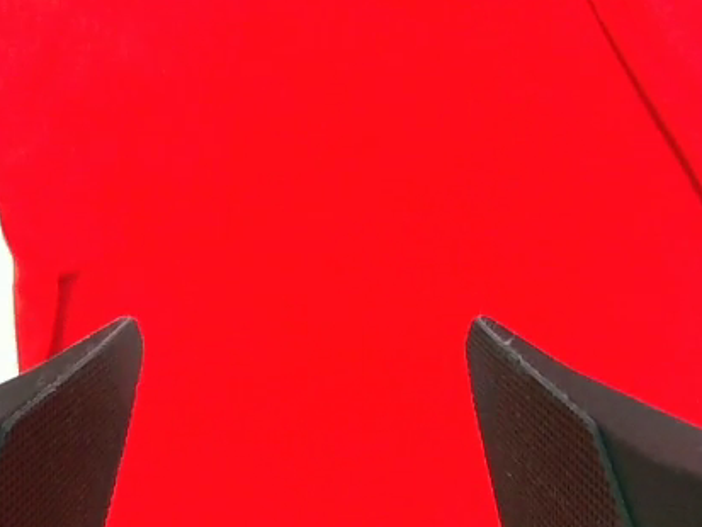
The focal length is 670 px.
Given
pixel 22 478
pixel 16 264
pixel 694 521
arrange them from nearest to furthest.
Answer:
pixel 694 521
pixel 22 478
pixel 16 264

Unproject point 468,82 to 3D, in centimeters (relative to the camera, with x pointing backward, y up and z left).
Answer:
(-26.6, 7.2, -4.6)

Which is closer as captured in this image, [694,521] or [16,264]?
[694,521]

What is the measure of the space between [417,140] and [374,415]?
0.11 m

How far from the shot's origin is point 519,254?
0.27 m

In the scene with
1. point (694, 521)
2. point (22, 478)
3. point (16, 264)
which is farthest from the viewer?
point (16, 264)

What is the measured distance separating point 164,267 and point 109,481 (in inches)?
5.62

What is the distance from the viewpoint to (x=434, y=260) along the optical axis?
26.5 cm

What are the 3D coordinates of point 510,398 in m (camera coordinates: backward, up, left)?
(-0.122, -0.024, -0.028)

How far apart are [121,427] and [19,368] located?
0.15 m

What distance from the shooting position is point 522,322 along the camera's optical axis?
265mm

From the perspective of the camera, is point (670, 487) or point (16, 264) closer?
point (670, 487)

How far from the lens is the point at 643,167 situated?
0.27 meters

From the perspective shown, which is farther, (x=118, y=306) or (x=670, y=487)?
(x=118, y=306)

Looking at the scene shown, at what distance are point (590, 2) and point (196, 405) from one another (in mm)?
223

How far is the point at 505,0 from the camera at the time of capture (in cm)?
26.7

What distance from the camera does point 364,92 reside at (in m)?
0.27

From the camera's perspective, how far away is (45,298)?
255mm

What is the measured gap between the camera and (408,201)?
0.27 meters

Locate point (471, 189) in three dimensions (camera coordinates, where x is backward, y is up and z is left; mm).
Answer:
(-265, 29, -47)

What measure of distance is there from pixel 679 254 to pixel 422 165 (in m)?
0.10

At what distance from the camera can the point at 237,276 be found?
10.27 inches

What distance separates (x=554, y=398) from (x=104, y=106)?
0.22 metres
